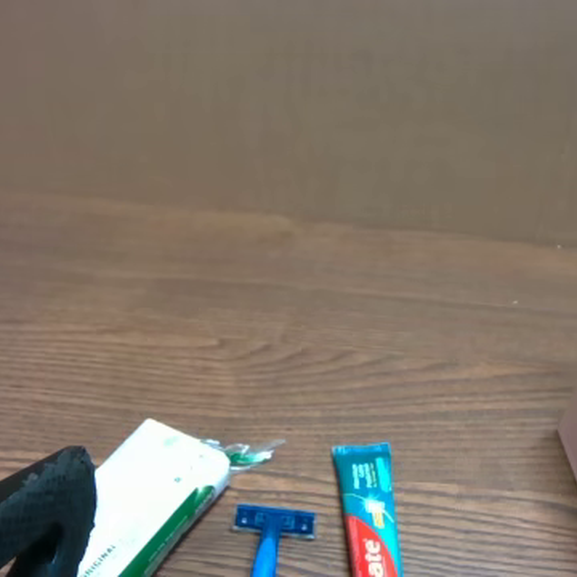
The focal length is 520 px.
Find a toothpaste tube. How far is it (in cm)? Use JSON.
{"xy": [361, 462], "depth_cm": 29.9}
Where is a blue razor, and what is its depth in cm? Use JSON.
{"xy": [273, 521], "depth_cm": 25.9}
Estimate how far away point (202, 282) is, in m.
0.470
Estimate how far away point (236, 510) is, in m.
0.265
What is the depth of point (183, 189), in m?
0.597
